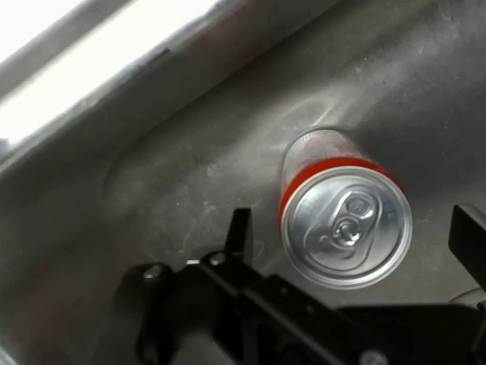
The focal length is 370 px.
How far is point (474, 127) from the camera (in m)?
0.247
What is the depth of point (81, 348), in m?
0.172
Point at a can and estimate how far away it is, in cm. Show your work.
Pixel: (345, 213)
Endpoints: (280, 205), (411, 214)
Span in the image = sqrt((411 - 280)**2 + (214 - 205)**2) = 131 px
Real span ~ 5.7 cm
Distance = focal length * real span / span in the image = 370 * 5.7 / 131 = 16.1 cm
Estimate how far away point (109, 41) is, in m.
0.114
